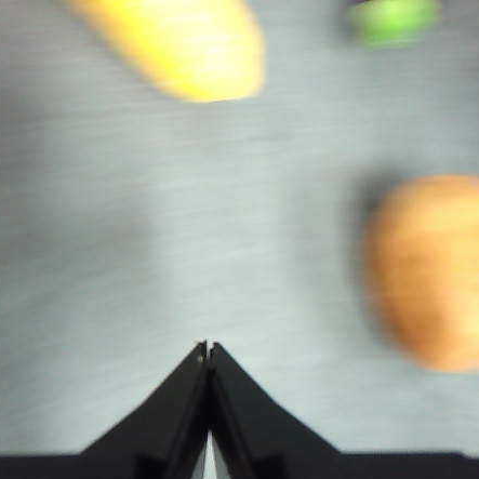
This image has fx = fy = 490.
In the plane perpendicular to the gripper's axis, the tool must move to align with the yellow vegetable at pixel <178, 43> by 0.4 inches to the left and 3.3 inches up.
To line the gripper up with the potato at pixel <454, 270>, it needs to move 4.2 inches to the right.
